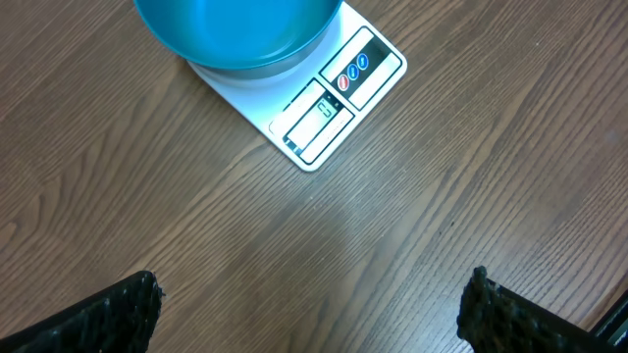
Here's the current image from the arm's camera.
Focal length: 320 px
Report the depth value at the surface at (444, 185). Answer: 32.3 cm
Between the surface at (301, 316) and the surface at (528, 251), how far is it? Answer: 23.6 cm
What is the distance between the camera and the surface at (380, 121)? Answer: 32.9 cm
Give me the range from the camera to the surface at (292, 206). Answer: 32.3 cm
Depth of the surface at (509, 131) from the viewer? Answer: 32.7 cm
Say the depth of the surface at (527, 136). Answer: 32.6 cm
Guess how far the surface at (528, 251) is from the lens. Answer: 31.8 cm
